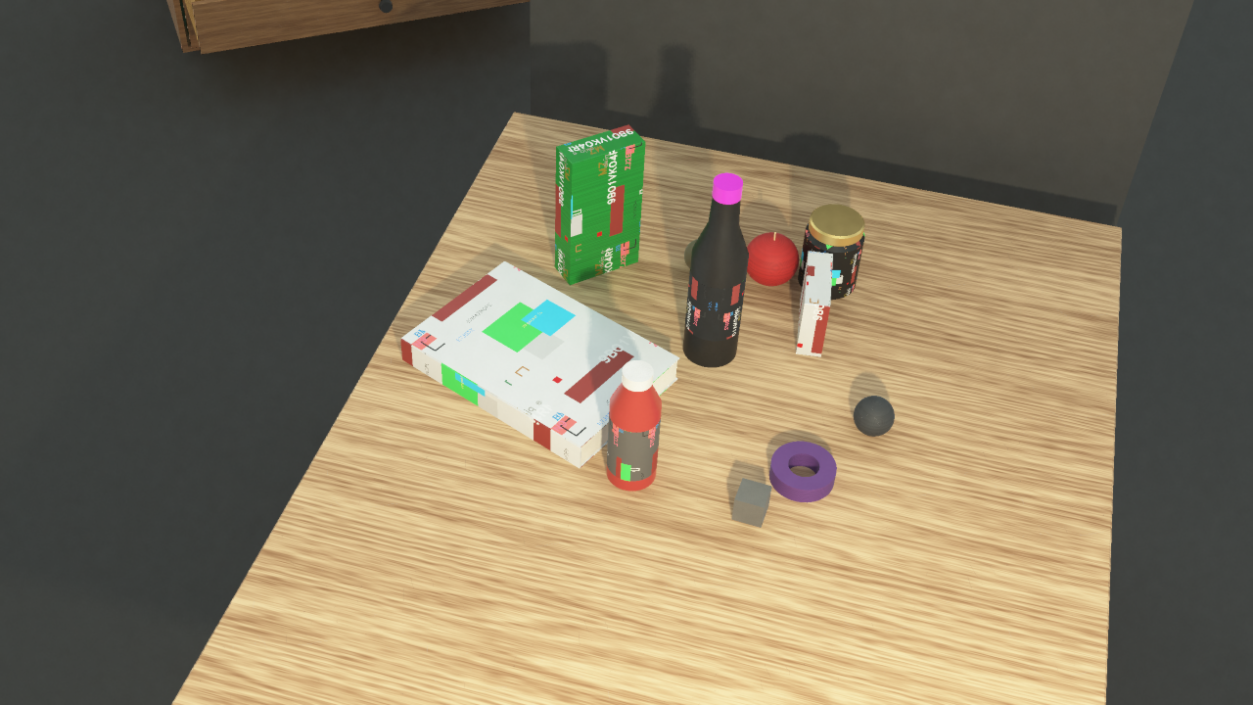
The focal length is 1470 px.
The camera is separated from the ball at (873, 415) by 1.52 m.
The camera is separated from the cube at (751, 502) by 1.44 m.
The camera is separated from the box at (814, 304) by 1.58 m.
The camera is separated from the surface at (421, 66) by 3.17 m.
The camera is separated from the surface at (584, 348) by 1.58 m.
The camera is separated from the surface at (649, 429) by 1.42 m.
